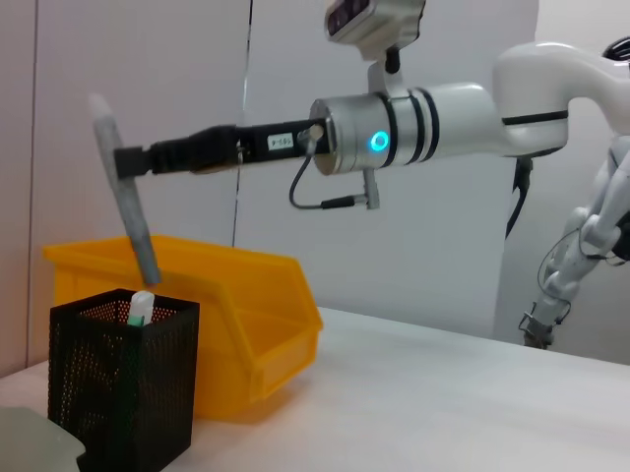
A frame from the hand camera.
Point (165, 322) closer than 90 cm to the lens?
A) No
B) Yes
B

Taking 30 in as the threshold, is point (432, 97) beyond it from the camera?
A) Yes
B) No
B

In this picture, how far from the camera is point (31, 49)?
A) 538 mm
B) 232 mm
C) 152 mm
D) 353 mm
A

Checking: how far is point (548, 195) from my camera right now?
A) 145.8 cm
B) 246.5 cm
B

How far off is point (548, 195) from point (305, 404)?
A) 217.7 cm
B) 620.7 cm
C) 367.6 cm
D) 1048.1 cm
A

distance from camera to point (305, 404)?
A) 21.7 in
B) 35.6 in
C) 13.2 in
A

